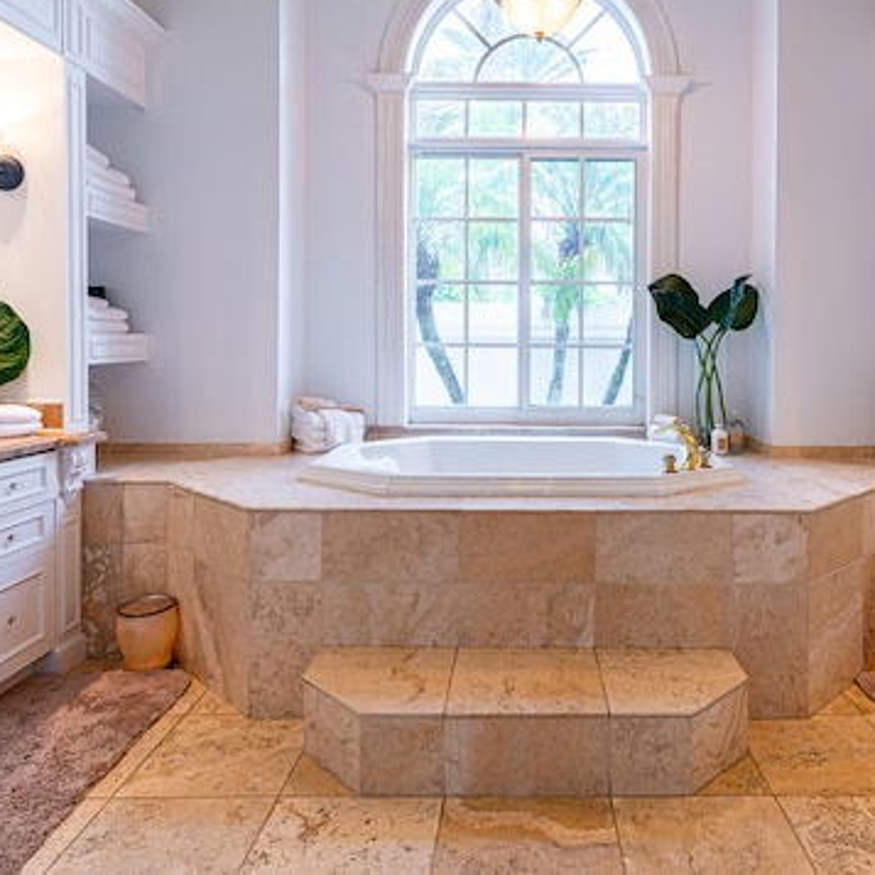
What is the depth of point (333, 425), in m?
3.705
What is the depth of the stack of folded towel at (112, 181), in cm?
330.9
